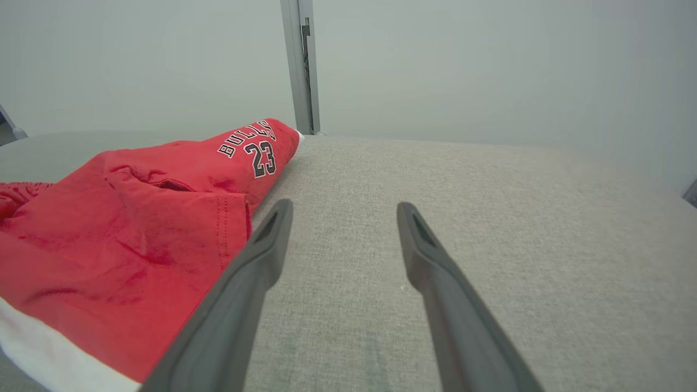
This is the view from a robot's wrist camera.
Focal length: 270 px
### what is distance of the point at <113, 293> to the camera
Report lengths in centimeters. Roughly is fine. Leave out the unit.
17

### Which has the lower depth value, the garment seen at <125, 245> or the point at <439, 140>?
garment seen at <125, 245>

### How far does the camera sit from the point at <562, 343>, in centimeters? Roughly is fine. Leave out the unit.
15

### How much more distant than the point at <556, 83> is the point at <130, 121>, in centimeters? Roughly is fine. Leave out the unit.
20

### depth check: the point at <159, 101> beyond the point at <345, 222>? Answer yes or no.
Yes

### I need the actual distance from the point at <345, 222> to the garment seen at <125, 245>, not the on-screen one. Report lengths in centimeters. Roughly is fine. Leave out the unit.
17

